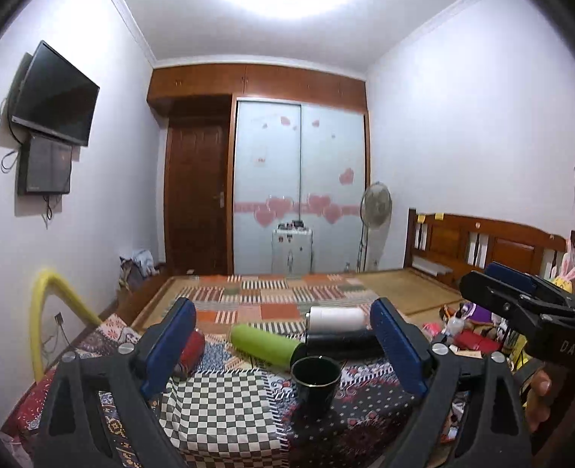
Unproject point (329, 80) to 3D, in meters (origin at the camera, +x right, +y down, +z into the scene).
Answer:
(0.493, -1.796, 2.263)

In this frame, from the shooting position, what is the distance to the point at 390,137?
2036 mm

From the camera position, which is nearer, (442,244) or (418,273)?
(442,244)

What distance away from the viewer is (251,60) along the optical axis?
2.04 m

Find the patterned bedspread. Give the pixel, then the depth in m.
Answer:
(222, 415), 0.271 m

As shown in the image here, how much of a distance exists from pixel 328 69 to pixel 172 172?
232.5 cm

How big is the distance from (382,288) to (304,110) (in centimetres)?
197.4

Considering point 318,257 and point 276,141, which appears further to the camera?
point 318,257

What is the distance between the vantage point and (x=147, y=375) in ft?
0.20

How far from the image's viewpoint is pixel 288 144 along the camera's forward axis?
2328 millimetres

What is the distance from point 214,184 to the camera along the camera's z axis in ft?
9.14

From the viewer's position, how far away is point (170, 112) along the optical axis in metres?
2.39

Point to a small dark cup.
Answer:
(315, 382)

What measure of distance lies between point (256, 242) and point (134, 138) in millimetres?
1705

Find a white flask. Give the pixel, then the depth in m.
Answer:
(336, 319), 0.493 m

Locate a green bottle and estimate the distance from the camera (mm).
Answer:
(264, 346), 420 mm

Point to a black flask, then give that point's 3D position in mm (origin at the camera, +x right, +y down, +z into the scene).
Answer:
(340, 342), at (107, 217, 426)

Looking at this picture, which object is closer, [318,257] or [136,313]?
[136,313]

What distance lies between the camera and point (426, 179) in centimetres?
158.2

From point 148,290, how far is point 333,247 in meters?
1.94

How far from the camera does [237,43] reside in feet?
5.70

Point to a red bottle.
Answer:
(191, 350)

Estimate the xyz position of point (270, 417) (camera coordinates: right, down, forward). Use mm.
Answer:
(-26, 283, 276)
